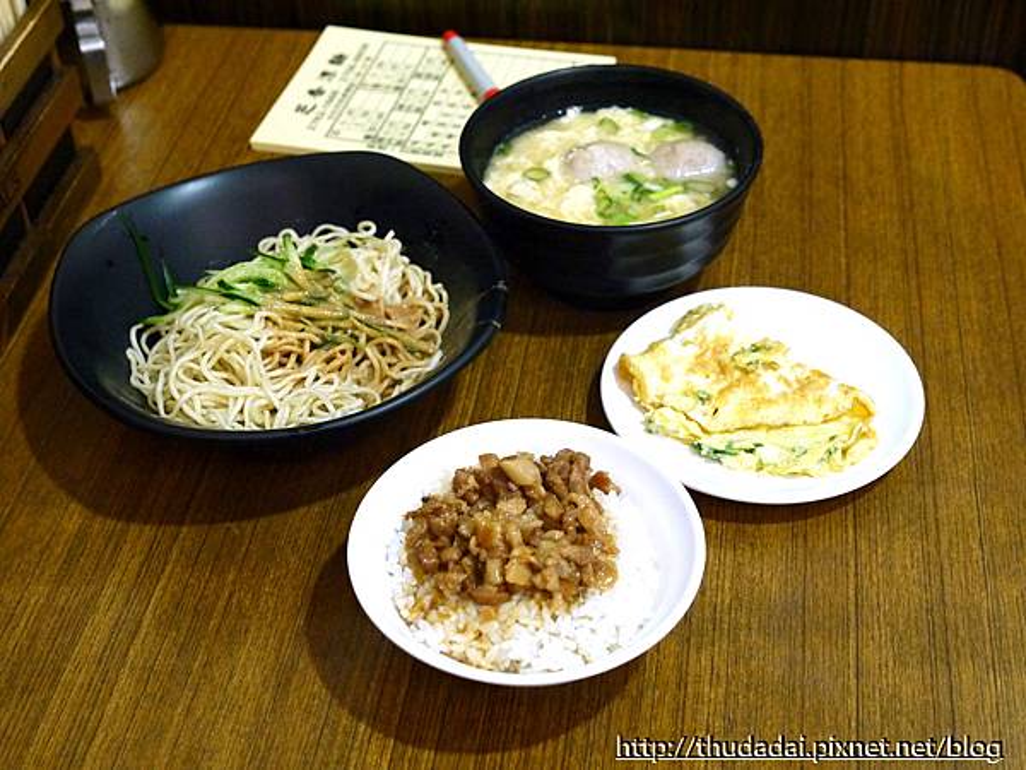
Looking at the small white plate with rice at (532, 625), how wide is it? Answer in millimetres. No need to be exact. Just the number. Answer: 132
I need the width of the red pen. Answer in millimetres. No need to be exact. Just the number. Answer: 11
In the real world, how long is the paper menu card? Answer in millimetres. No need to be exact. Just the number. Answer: 186
